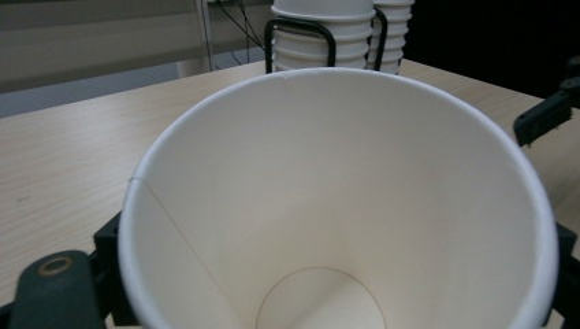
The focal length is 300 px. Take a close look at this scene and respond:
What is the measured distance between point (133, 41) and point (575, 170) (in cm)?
166.1

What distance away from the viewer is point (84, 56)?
1.36 meters

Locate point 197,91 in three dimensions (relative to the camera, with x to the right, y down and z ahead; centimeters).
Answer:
(-14.0, -11.2, 45.0)

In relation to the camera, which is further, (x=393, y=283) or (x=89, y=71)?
(x=89, y=71)

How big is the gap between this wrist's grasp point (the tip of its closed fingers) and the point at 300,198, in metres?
0.01

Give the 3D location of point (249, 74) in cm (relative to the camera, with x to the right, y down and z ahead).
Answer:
(-6.9, -15.4, 50.8)

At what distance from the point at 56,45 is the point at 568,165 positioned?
1724 millimetres

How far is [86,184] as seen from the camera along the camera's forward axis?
0.893ft

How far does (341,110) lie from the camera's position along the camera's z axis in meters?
0.10

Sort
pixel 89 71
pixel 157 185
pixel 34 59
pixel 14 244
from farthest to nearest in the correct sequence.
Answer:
pixel 89 71, pixel 34 59, pixel 14 244, pixel 157 185

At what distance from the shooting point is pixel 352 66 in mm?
250

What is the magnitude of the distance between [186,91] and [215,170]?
1.299 ft

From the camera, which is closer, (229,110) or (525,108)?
(229,110)

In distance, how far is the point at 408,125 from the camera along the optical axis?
0.10 m

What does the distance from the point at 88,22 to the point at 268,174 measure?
63.72 inches

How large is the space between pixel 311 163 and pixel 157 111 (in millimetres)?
340

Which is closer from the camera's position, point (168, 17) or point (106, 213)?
point (106, 213)

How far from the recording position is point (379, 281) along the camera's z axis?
0.13 metres

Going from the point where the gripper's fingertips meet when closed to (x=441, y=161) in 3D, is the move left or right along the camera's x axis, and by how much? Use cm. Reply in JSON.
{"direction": "right", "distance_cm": 3.6}

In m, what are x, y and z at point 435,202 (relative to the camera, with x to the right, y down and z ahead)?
(0.046, 0.012, 0.093)

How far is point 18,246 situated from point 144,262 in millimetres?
231

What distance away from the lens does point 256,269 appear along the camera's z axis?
122mm

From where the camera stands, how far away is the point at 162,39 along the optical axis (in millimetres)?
1494

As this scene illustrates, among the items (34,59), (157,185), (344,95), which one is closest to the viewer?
(157,185)

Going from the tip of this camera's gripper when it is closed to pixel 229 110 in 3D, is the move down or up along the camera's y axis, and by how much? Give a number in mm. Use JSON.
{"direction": "up", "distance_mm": 25}

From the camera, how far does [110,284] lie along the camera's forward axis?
66mm

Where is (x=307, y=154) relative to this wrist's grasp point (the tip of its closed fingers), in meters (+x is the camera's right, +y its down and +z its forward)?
(-0.003, -0.012, 0.002)
